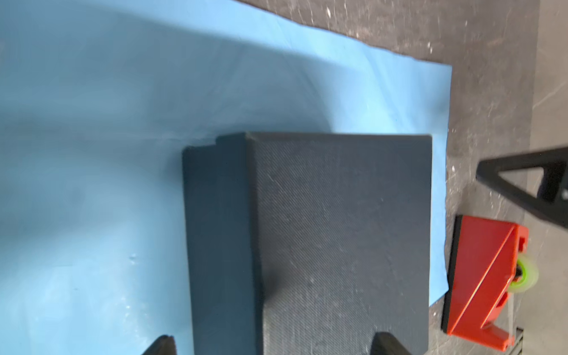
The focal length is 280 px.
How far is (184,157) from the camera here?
149mm

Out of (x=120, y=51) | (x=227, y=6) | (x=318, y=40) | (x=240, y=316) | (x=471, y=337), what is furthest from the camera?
(x=471, y=337)

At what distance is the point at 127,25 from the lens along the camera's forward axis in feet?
0.44

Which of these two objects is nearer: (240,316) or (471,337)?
(240,316)

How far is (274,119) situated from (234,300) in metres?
0.11

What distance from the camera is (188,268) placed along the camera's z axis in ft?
0.51

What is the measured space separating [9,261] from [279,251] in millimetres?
108

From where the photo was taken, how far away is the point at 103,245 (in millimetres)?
129

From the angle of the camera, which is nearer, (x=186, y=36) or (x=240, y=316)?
(x=240, y=316)

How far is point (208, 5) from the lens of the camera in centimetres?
16.1

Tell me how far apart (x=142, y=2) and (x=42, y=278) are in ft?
0.41

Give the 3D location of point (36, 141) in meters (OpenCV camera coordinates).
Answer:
(-0.102, -0.014, 0.114)

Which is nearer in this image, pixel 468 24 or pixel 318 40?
pixel 318 40

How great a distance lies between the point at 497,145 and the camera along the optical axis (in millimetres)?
492

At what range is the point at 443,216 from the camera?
364mm

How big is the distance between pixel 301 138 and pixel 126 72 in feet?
0.30

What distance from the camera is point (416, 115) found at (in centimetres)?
31.2

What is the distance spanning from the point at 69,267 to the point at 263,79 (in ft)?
0.46

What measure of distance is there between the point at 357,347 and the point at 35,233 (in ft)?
0.50

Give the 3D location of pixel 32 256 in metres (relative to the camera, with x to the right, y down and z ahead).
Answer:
(-0.105, 0.031, 0.113)

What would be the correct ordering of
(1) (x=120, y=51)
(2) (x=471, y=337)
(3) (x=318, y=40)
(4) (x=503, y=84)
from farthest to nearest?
(4) (x=503, y=84), (2) (x=471, y=337), (3) (x=318, y=40), (1) (x=120, y=51)

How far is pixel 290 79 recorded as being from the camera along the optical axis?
198 millimetres

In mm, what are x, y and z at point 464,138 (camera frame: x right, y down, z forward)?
(244, -49, 399)
